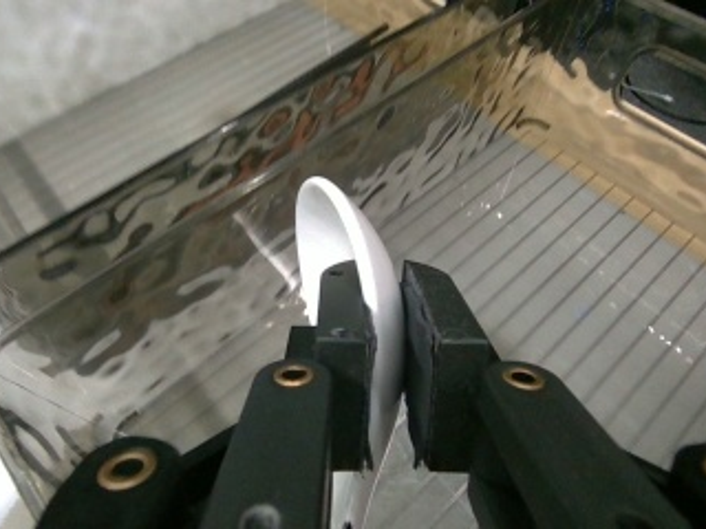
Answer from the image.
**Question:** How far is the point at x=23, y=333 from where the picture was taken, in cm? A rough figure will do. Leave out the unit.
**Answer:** 12

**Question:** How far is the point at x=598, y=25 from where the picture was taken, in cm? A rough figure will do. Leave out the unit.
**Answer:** 21

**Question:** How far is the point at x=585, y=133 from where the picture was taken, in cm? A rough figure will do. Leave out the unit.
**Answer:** 24

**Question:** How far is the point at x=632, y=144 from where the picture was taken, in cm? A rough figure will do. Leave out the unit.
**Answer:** 23

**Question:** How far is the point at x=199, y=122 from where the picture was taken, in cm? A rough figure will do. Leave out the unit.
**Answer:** 26

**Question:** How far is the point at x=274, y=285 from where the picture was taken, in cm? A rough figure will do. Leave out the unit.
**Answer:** 20

